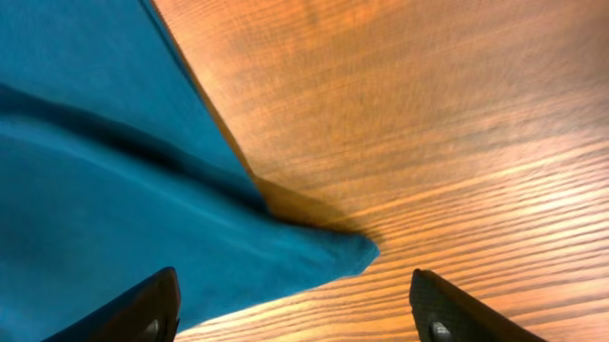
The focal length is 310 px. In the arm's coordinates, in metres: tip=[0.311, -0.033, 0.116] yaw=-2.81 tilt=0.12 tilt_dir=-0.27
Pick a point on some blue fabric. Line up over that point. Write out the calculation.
Blue fabric: pixel (129, 196)
Spot straight below the gripper: (321, 155)
Gap right in the image ~ -0.153 m
Gap up in the image ~ -0.040 m
Image right, in the arm's axes = (cos(yaw), sin(yaw)) = (cos(-2.81), sin(-2.81)) = (-0.946, -0.326)
Image up, in the arm's axes = (-sin(yaw), cos(yaw)) = (0.326, -0.946)
Move = gap right * image right + gap up * image up = -0.153 * (-0.946, -0.326) + (-0.040) * (0.326, -0.946) = (0.132, 0.088) m
Target = tip + move = (0.311, -0.033) + (0.132, 0.088) = (0.443, 0.055) m
Distance to move = sqrt(0.132**2 + 0.088**2) = 0.159 m
Lined up to begin with (within 0.02 m)? 0.159 >= 0.02, so no
